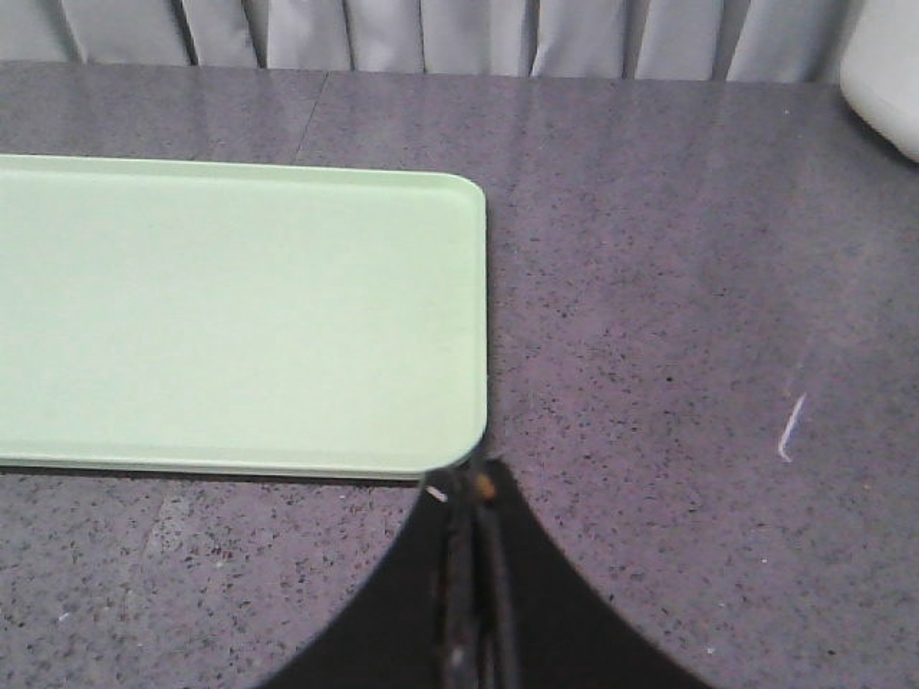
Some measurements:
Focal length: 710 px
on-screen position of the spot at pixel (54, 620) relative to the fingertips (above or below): below
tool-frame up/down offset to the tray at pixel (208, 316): down: 6 cm
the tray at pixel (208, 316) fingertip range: 30 cm
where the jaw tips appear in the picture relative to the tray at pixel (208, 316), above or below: below
